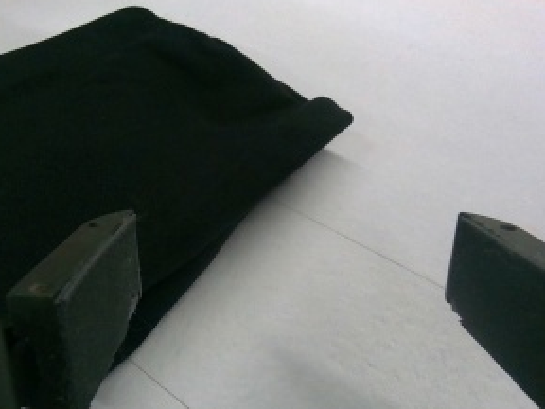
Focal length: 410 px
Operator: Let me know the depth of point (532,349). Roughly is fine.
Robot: ~3 in.
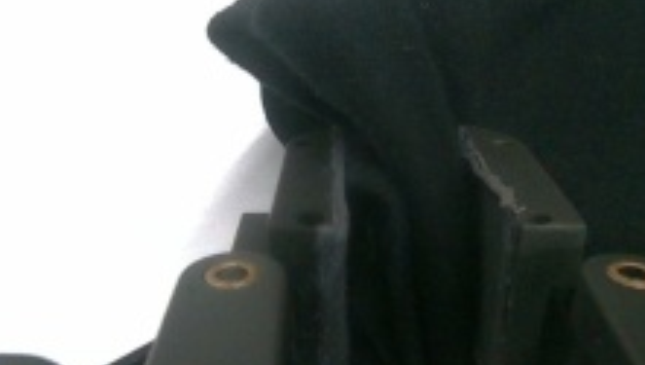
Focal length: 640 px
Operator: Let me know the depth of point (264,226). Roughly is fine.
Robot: ~3 in.
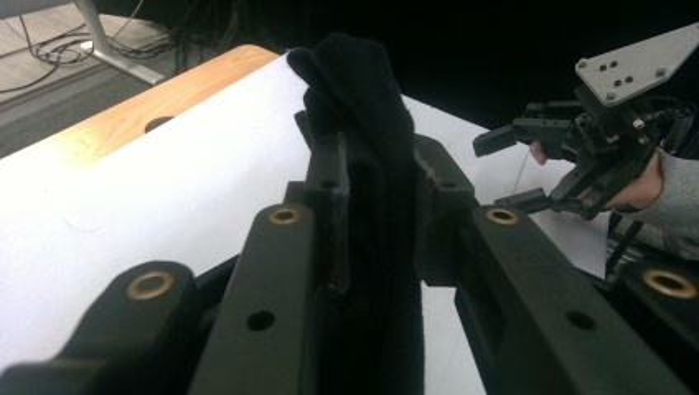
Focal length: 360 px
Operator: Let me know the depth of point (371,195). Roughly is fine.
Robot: ~4 in.
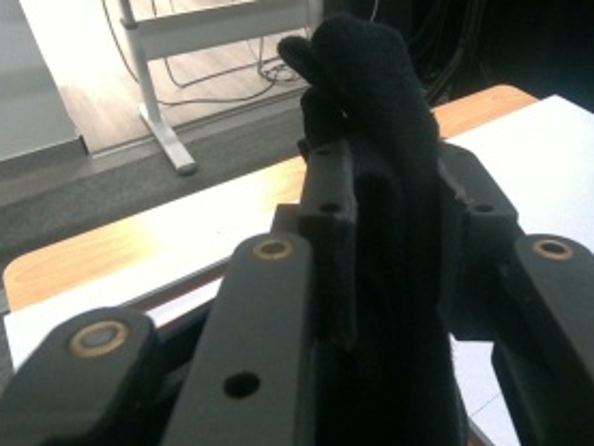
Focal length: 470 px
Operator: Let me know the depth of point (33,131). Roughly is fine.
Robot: ~66 in.
